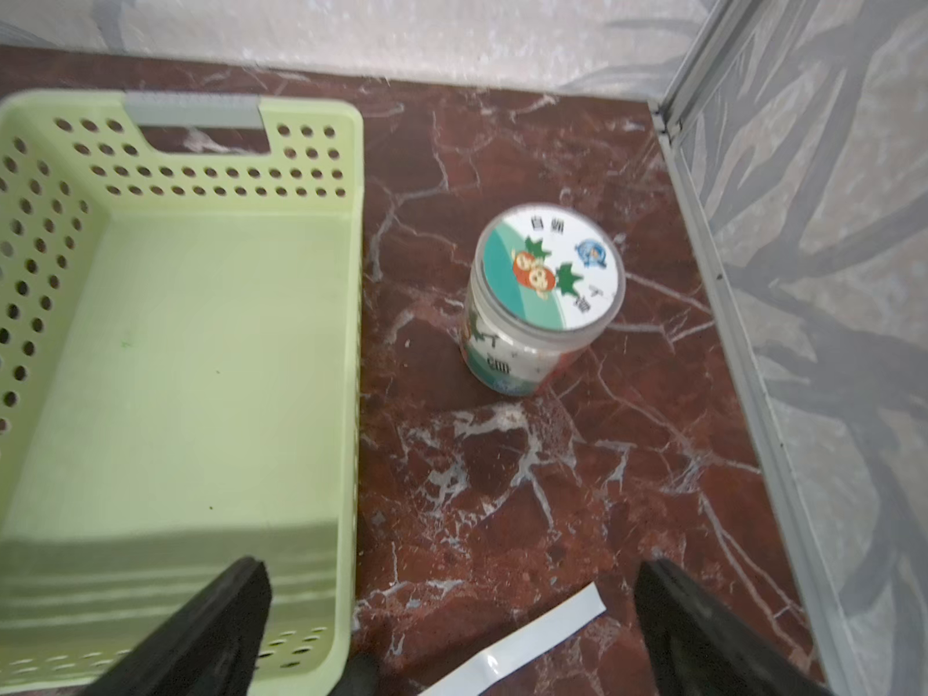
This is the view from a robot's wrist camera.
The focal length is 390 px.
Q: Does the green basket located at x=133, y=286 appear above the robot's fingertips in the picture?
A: Yes.
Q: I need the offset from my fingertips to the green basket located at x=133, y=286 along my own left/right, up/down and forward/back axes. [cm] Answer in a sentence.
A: 23.0 centimetres to the left, 0.2 centimetres up and 20.4 centimetres forward to get there.
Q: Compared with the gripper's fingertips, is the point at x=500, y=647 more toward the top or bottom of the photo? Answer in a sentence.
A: The point at x=500, y=647 is closer to the bottom edge than the gripper's fingertips.
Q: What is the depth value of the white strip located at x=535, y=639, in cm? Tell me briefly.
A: 22.0 centimetres from the camera.
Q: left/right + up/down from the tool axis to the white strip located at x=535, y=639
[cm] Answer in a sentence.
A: Adjust 4.6 centimetres to the right and 14.6 centimetres down.
